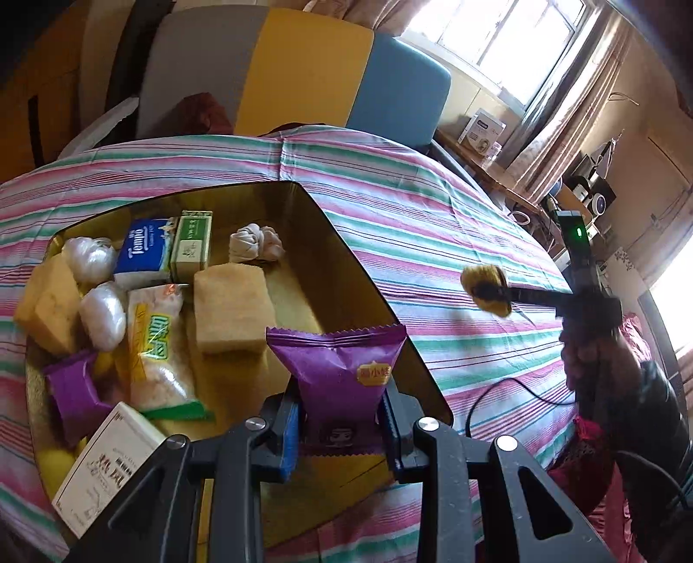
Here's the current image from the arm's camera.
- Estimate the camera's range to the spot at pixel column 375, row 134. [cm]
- It's 83.0cm away.
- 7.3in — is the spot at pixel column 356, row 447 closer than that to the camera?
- yes
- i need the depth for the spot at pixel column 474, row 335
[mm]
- It's 306mm away.
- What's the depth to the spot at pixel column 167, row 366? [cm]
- Depth: 14.3cm.
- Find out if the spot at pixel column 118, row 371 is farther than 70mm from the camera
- yes
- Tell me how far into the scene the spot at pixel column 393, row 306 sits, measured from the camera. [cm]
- About 27.8cm from the camera.
